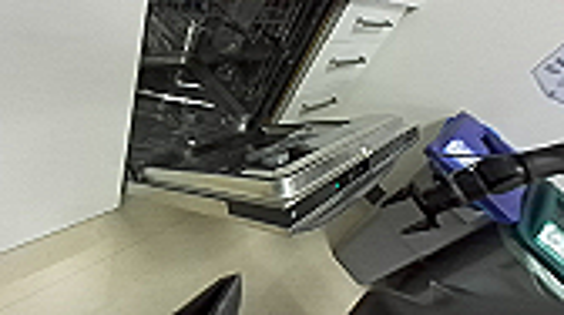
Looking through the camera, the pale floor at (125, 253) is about 99.6 cm away.
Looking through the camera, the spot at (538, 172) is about 59.9 cm away.
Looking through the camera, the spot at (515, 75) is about 115.2 cm away.
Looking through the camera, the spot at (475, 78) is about 123.1 cm away.
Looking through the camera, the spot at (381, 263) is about 124.9 cm away.
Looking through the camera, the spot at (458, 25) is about 121.0 cm away.
